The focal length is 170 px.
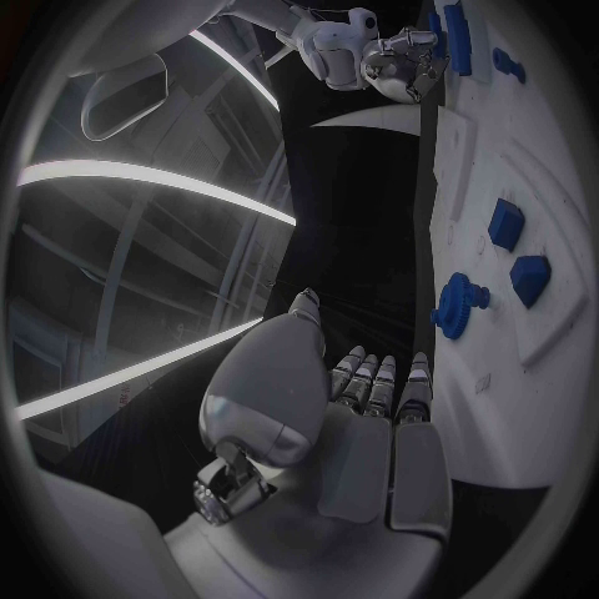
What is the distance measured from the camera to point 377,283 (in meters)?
1.256

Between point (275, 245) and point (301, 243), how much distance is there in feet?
5.880

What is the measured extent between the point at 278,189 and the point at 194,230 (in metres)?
1.957

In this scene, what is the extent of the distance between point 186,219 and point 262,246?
1.592 m

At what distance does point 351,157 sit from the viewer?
1.173 m

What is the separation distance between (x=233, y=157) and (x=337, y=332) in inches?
104.05

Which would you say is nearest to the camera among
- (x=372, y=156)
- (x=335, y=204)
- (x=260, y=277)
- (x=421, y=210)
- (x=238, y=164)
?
(x=421, y=210)

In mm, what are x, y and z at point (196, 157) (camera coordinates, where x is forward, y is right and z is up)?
(1738, -1440, 1585)

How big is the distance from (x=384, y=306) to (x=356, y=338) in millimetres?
293

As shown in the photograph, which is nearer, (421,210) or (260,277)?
(421,210)

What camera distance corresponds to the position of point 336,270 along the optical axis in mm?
1484

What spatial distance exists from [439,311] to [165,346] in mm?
2785

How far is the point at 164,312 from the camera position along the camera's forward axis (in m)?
1.867

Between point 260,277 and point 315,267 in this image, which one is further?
point 260,277

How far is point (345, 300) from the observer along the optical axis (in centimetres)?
134.1

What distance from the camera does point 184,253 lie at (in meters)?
1.992

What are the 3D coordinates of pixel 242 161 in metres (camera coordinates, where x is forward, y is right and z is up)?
(2.320, -0.961, 1.846)

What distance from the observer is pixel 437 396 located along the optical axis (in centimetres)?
15.6

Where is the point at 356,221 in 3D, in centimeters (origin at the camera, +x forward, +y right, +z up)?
(151.9, 53.9, 62.3)

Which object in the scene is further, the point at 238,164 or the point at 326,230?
the point at 238,164

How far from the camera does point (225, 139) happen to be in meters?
1.998

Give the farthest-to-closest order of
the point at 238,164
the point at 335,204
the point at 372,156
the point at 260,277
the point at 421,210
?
the point at 260,277 > the point at 238,164 > the point at 335,204 > the point at 372,156 > the point at 421,210

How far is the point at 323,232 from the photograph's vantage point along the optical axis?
1.725 metres
